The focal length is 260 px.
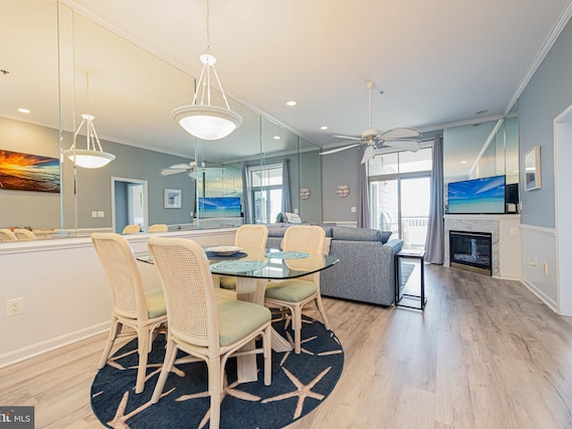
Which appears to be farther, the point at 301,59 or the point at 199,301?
the point at 301,59

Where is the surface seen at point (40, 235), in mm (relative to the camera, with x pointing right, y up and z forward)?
(-1955, -168, 2072)

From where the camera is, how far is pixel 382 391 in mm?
1535

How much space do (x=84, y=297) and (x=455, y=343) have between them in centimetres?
313

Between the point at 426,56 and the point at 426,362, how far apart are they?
3.10m

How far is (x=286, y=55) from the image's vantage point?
9.55 ft

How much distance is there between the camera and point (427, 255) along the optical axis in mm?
5293

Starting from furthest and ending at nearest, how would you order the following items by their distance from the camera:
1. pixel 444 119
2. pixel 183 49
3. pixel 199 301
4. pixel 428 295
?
pixel 444 119 → pixel 428 295 → pixel 183 49 → pixel 199 301

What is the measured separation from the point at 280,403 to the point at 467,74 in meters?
4.15

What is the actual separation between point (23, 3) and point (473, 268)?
640 cm

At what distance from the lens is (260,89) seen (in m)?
3.75

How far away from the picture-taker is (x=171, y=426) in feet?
4.22

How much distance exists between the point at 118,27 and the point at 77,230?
1892mm

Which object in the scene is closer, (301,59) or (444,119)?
(301,59)

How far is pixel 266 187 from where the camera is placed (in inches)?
228

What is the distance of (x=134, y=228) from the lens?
2.78m

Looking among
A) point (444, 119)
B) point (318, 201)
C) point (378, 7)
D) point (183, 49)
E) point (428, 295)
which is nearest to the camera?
point (378, 7)

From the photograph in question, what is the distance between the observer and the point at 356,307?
290cm

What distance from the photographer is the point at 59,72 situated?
222cm

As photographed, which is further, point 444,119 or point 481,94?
point 444,119

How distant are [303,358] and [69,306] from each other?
1963mm

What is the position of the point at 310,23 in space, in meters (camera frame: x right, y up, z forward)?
(0.23, 1.78, 2.41)

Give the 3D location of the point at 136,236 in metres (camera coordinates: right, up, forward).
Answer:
(-1.54, -0.23, 2.67)
